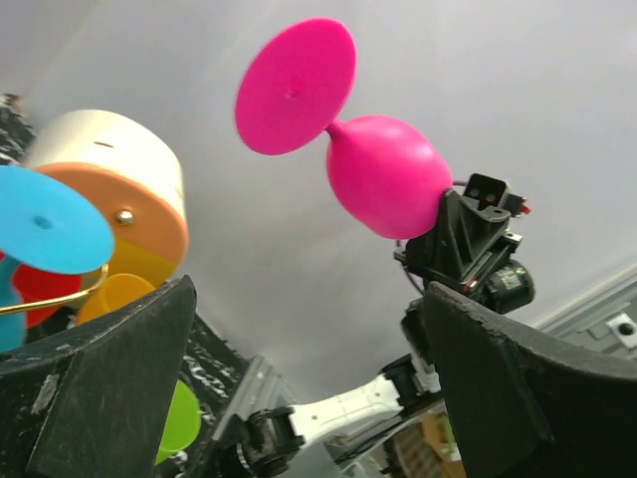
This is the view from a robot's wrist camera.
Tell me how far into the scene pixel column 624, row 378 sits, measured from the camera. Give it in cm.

Close to 5.7 centimetres.

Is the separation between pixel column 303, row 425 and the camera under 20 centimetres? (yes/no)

No.

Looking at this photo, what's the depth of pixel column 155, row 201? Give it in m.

Looks like 0.489 metres.

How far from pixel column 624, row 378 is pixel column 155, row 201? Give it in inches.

Somewhere around 19.7 inches.

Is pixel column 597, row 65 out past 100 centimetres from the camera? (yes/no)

No.

